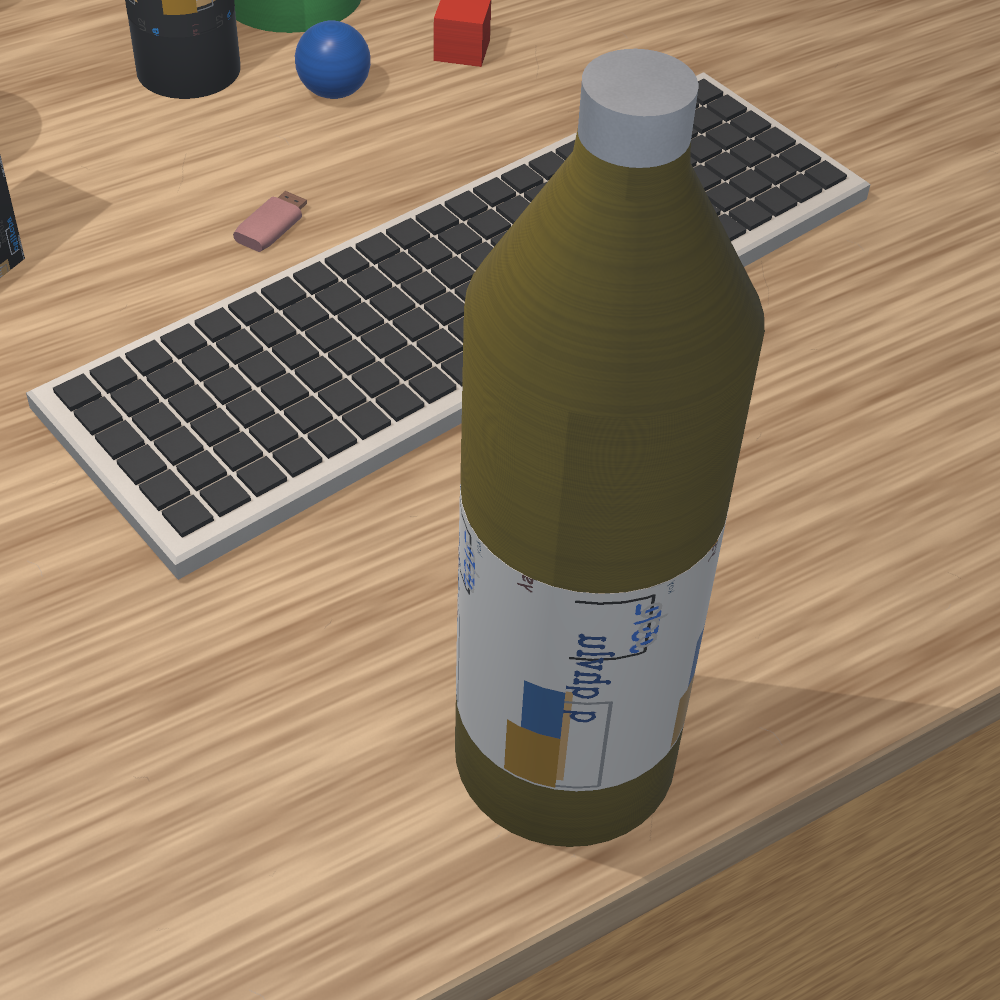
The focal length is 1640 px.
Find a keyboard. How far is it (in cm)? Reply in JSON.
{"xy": [364, 345], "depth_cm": 78.6}
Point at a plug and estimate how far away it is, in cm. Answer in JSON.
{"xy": [270, 221], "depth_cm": 85.4}
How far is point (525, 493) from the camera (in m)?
0.487
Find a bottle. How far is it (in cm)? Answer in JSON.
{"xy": [597, 466], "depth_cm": 46.7}
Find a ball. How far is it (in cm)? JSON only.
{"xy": [332, 59], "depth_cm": 90.9}
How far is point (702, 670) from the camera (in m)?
0.683
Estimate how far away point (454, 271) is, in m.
0.819
